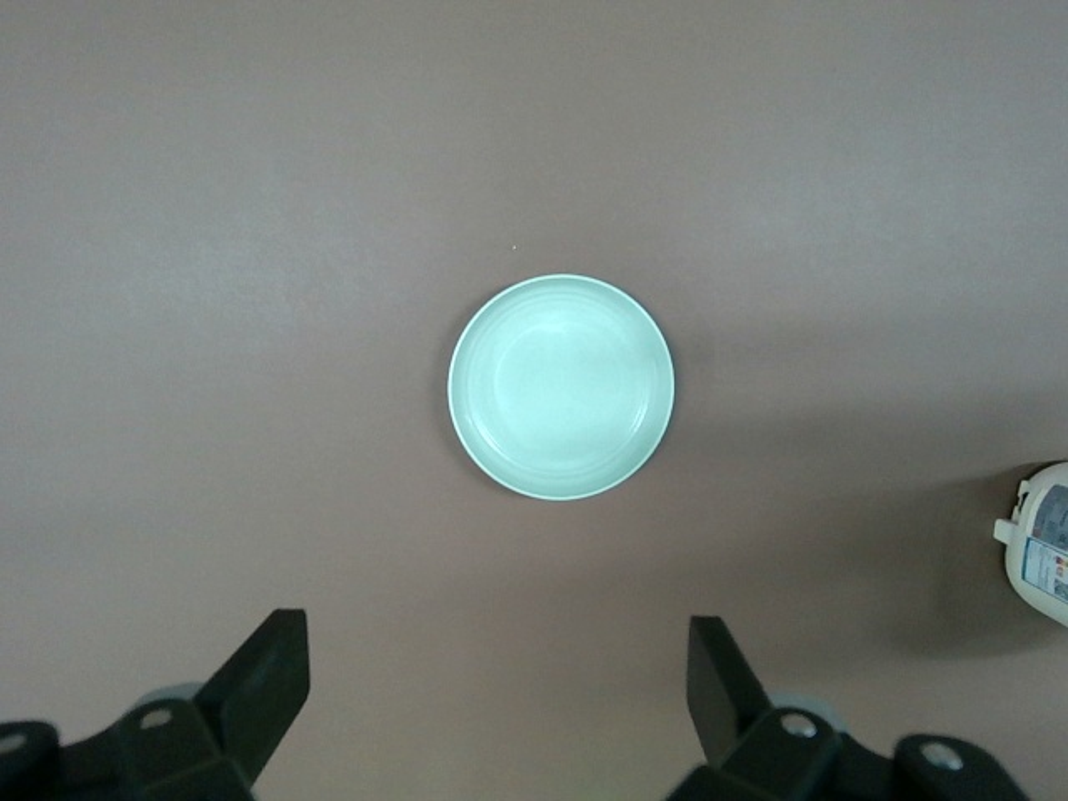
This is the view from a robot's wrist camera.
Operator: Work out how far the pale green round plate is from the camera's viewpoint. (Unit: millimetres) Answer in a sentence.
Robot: That's 538 mm.
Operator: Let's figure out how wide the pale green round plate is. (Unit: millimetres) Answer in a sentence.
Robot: I'd put it at 181 mm.
